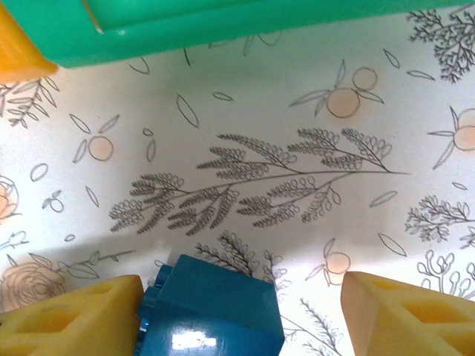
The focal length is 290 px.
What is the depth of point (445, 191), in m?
0.107
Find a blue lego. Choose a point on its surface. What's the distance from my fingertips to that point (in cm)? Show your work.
Where the fingertips would meet: pixel (243, 288), depth ≈ 9.3 cm
Blue lego: pixel (211, 315), depth ≈ 8.2 cm
Forward = object depth - fingertip depth = 8.2 - 9.3 = -1.1 cm
Right of the fingertips ≈ -0.9 cm
Down from the fingertips ≈ 0.3 cm
Straight-line distance = √(forward² + right² + down²) = √((-1.1)² + (-0.9)² + 0.3²) = 1.5 cm
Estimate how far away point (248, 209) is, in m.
0.109
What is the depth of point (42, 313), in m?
0.068
